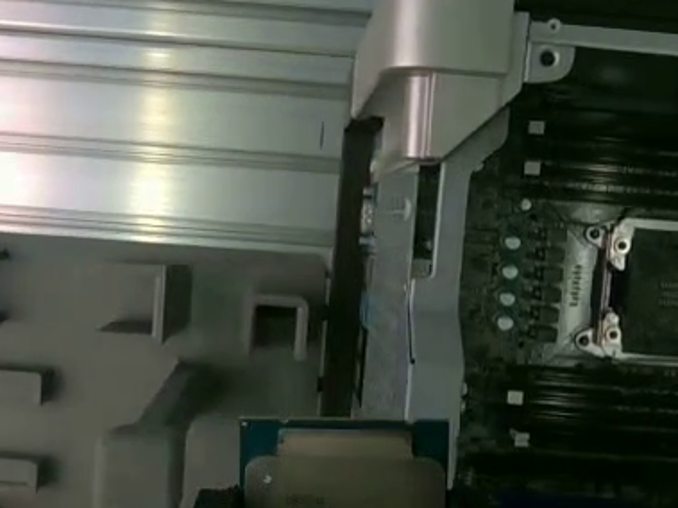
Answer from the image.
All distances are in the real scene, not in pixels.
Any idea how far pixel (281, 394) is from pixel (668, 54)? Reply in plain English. A string stretched from pixel (281, 394) to pixel (668, 54) would measure 24.8 cm.
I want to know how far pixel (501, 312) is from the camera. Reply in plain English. Measured from the camera, pixel (501, 312) is 37.4 cm away.
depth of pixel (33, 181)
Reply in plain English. From the lens, pixel (33, 181) is about 36.9 cm away.
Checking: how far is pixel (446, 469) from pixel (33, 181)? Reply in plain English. The distance of pixel (446, 469) from pixel (33, 181) is about 30.0 cm.
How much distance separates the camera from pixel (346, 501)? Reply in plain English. The distance between the lens and pixel (346, 501) is 14.6 cm.
